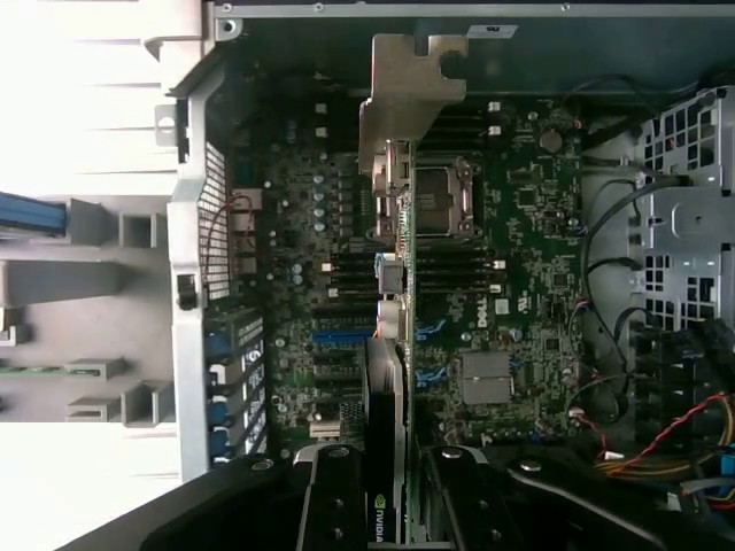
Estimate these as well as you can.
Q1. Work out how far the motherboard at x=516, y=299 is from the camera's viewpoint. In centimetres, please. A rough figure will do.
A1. 41

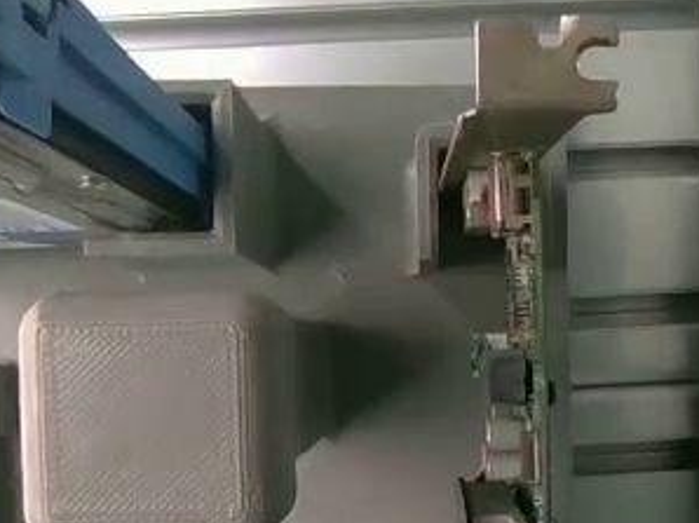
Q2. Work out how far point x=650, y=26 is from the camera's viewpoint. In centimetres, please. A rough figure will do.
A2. 25

